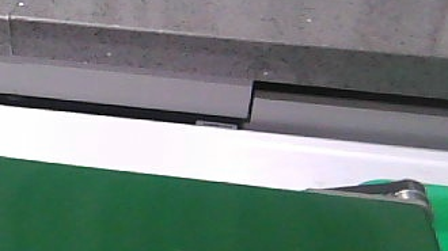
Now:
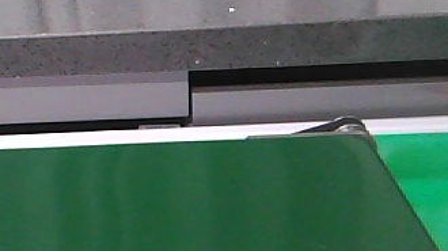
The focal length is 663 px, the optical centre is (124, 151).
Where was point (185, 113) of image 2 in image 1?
[244, 115]
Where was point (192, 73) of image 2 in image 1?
[257, 82]
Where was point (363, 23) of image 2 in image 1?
[442, 61]
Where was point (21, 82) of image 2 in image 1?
[87, 64]
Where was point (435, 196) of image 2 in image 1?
out of view
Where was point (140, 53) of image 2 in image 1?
[210, 57]
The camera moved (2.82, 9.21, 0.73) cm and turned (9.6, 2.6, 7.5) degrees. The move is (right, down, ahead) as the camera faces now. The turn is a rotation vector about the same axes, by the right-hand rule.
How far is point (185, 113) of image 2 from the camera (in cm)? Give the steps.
Match in image 1: (244, 115)
Lens distortion: small
Corrected for the turn = (244, 115) rotated by (-9.6, -2.6, -7.5) degrees = (215, 213)
Disparity in y = 213 - 113 = 100 px
Pixels from centre = 213 - 151 = 62 px
Depth = (focal length * move down - pixels from centre * move ahead) / disparity = (663 * 9.21 - 62 * 0.73) / 100 = (6106.23 - 45.26) / 100 = 6060.97 / 100 = 60.6 cm
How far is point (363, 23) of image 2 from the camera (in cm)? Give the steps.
Match in image 1: (442, 61)
Lens distortion: small
Corrected for the turn = (442, 61) rotated by (-9.6, -2.6, -7.5) degrees = (395, 136)
Disparity in y = 136 - 23 = 113 px
Pixels from centre = 136 - 151 = -15 px
Depth = (focal length * move down - pixels from centre * move ahead) / disparity = (663 * 9.21 - (-15) * 0.73) / 113 = (6106.23 - (-10.95)) / 113 = 6117.18 / 113 = 54.1 cm
